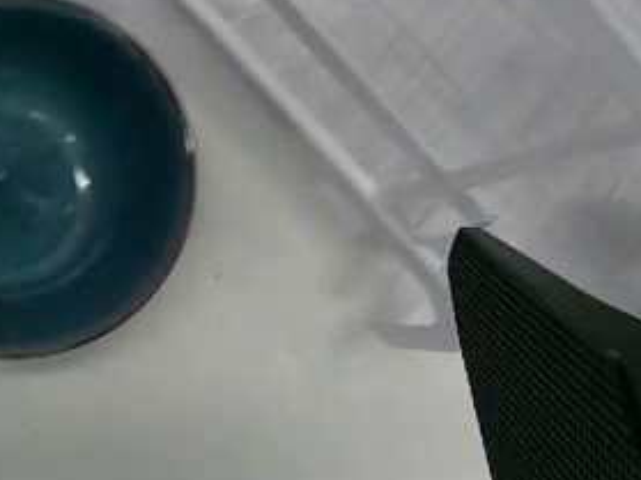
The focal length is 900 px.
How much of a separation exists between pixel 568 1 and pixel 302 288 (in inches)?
9.75

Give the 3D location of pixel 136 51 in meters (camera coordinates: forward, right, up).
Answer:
(0.356, -0.075, 0.076)

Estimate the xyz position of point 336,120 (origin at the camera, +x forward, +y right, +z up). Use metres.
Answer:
(0.478, 0.008, 0.064)

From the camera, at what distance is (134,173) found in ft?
1.255

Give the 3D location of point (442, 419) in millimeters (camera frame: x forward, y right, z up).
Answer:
(492, 63, -92)

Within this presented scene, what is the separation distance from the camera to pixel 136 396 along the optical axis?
0.409 meters

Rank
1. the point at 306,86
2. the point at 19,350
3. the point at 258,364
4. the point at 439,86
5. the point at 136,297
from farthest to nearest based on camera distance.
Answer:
the point at 439,86, the point at 306,86, the point at 258,364, the point at 136,297, the point at 19,350

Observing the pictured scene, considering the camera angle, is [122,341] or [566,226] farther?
[566,226]

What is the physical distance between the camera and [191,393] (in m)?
0.423

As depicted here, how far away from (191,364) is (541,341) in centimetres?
32.9

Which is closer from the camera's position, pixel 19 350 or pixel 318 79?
pixel 19 350

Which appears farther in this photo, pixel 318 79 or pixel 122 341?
pixel 318 79

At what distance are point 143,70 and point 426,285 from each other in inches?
8.27

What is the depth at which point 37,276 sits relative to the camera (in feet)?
1.254

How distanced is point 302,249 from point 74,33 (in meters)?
0.166

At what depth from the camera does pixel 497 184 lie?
1.741 ft

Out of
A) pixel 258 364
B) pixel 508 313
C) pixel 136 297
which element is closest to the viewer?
pixel 508 313

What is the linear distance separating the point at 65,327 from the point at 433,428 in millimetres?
222

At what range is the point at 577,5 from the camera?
23.9 cm

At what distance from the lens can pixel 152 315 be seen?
0.417 metres

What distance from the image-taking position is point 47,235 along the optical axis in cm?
38.8

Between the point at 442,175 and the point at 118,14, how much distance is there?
199mm

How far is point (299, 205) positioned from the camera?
462 millimetres
